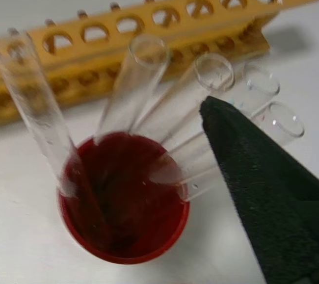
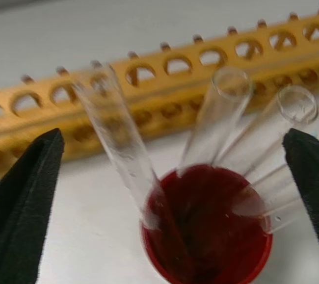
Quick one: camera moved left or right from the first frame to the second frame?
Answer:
left
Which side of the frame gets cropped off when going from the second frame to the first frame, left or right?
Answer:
left
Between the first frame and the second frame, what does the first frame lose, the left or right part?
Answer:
left
